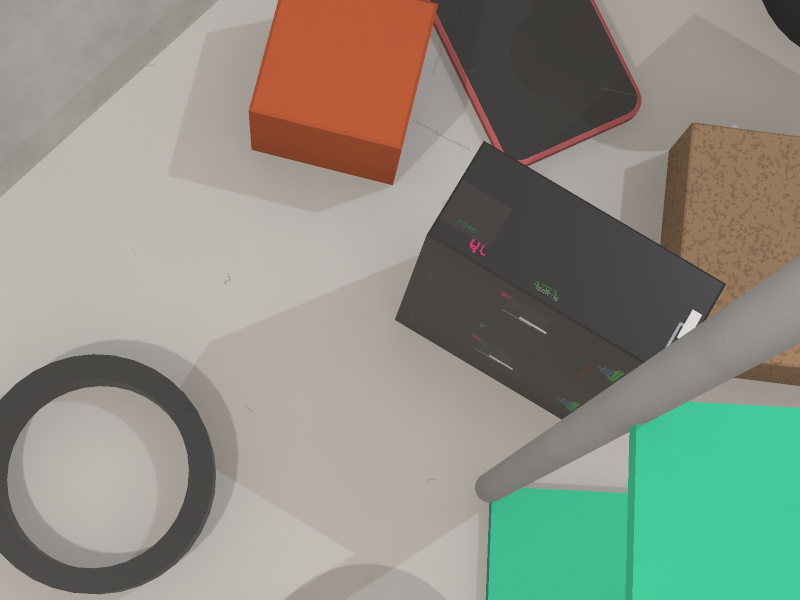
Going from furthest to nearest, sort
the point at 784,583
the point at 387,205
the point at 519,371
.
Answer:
the point at 387,205
the point at 519,371
the point at 784,583

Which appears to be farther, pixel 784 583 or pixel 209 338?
pixel 209 338

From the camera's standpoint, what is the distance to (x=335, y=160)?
739 mm

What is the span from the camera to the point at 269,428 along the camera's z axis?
28.97 inches

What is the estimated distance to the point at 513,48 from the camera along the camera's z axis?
763 mm

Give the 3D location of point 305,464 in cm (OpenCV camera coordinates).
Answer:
(-4.0, 6.9, 73.4)

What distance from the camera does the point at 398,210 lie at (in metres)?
0.76

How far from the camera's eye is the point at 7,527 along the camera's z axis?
698 millimetres

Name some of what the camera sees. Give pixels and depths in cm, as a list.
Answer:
- box [547,287]: 57.6 cm

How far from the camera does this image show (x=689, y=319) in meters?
0.58

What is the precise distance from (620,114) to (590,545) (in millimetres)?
186

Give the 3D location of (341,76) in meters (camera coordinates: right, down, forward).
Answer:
(-0.023, -0.089, 0.699)

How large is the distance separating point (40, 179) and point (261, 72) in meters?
0.12

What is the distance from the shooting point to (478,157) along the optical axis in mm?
583

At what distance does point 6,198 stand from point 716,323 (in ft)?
1.57

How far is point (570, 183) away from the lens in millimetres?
763

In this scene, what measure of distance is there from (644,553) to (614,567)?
1.015 feet

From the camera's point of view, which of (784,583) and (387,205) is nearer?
(784,583)
